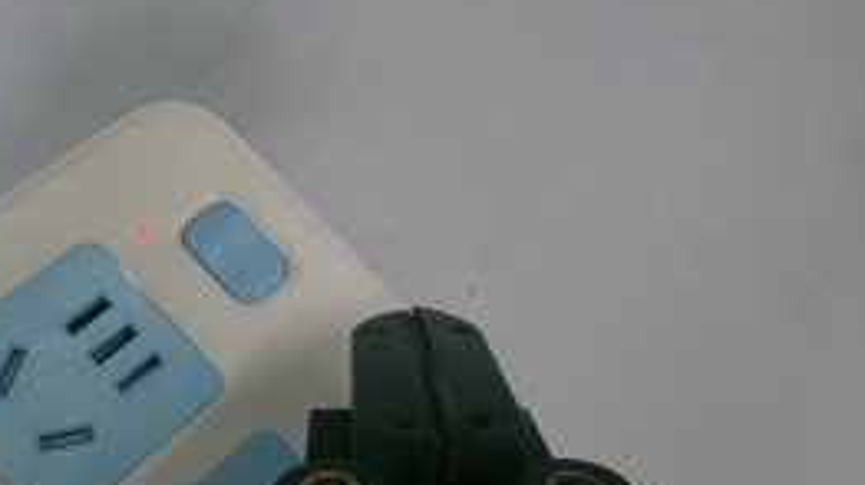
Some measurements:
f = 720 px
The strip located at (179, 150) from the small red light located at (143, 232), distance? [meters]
0.017 meters.
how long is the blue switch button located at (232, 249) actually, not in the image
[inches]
0.7 inches.
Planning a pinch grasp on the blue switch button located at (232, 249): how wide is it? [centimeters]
1.1 centimeters.
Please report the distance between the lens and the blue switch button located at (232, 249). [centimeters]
12.1 centimeters.
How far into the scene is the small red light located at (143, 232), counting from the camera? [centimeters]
11.9 centimeters.
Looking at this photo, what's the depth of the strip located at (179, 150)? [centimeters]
12.6 centimeters.
